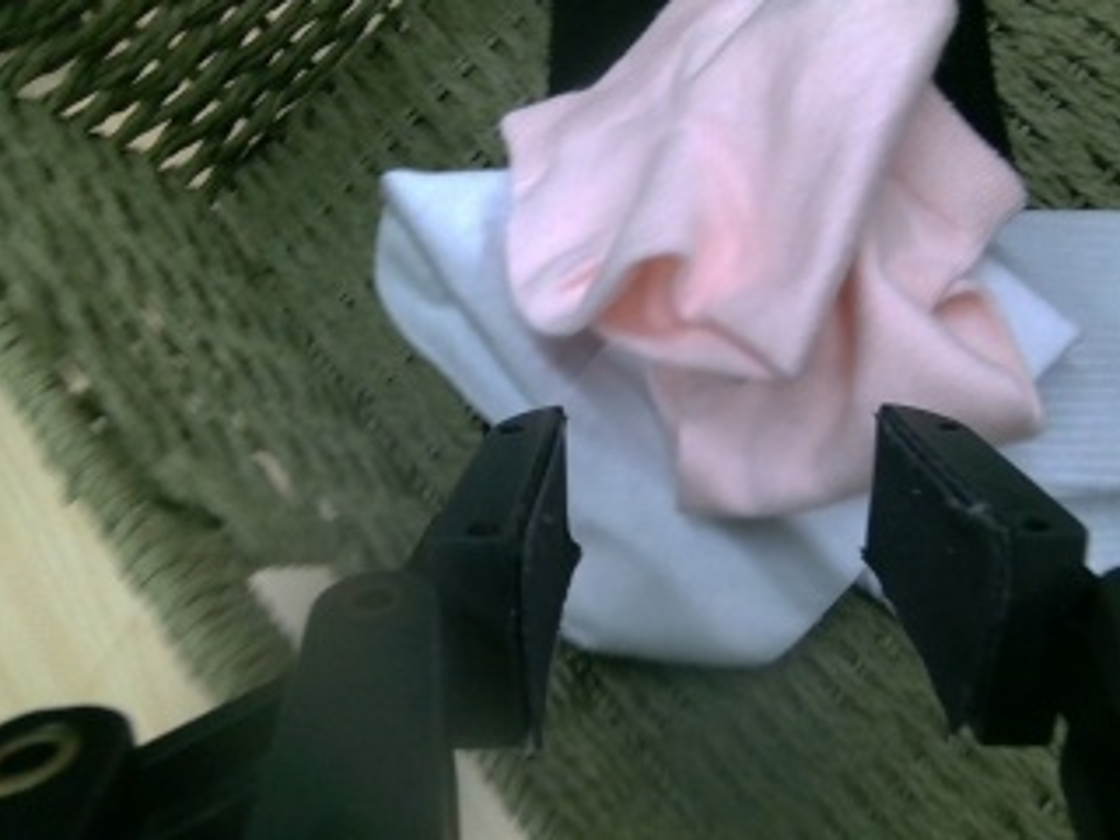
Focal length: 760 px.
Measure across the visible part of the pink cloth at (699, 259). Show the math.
Actual size ≈ 10.4 cm
Endpoints: (512, 277), (993, 232)
Size in pixels = √((993 − 512)² + (277 − 232)²) = 483 px
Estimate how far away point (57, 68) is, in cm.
18.2
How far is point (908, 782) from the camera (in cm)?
18.4
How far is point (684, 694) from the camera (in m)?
0.196
